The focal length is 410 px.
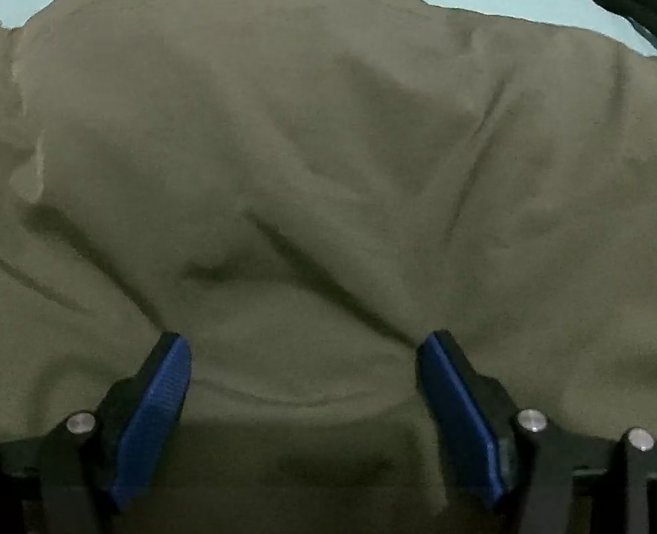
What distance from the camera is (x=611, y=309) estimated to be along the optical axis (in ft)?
0.402

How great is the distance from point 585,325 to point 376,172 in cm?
9.2

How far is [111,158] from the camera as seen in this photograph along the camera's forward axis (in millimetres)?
114

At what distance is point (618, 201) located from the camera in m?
0.139

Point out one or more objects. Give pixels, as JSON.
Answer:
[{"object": "olive garment", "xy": [309, 180]}]

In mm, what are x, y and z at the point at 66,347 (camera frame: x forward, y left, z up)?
(103, 79, -26)

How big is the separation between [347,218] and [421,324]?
40 mm

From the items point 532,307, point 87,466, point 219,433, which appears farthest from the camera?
point 532,307

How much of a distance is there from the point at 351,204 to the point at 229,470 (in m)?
0.086

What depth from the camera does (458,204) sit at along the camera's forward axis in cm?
13.6

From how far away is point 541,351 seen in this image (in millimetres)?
120

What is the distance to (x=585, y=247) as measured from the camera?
13.2 centimetres

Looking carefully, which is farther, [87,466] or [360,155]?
[360,155]

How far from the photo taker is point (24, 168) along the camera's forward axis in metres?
0.115

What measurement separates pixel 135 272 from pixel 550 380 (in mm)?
137

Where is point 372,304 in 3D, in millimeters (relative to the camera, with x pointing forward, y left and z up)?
(121, -13, -11)

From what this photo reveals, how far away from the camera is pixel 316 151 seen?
0.128 meters

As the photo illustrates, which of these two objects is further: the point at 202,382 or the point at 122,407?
the point at 202,382
